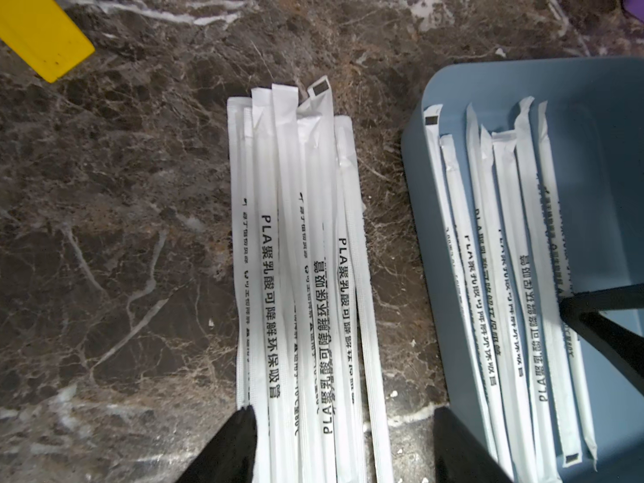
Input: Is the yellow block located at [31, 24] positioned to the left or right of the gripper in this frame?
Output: Left!
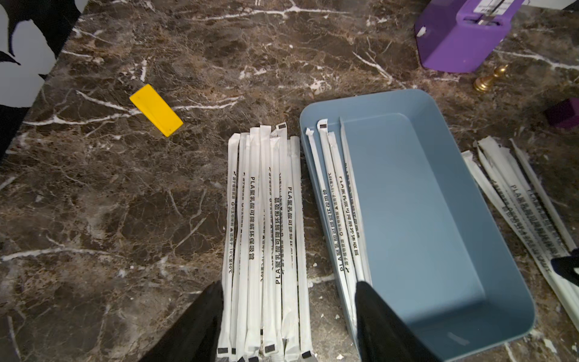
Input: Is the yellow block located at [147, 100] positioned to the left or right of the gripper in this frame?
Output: Left!
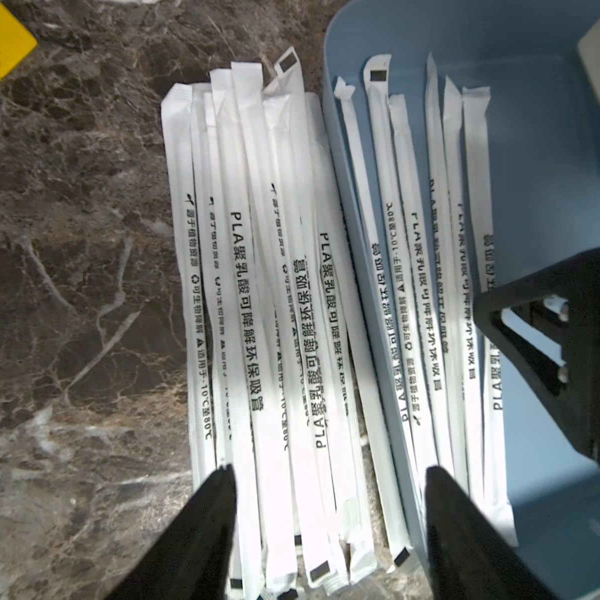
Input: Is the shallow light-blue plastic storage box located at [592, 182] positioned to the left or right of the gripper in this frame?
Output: Right!
